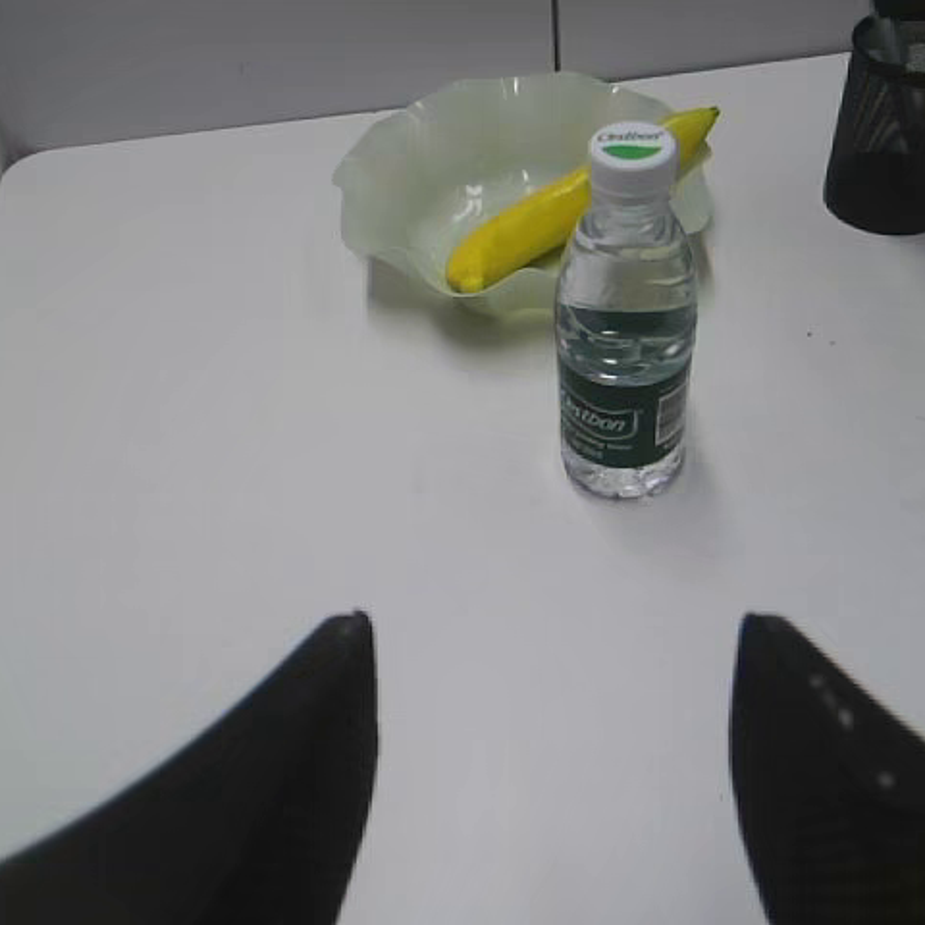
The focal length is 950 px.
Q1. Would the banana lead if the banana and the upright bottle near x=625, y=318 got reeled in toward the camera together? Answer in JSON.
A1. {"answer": "no"}

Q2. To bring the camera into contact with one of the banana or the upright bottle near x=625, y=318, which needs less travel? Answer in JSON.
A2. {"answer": "the upright bottle"}

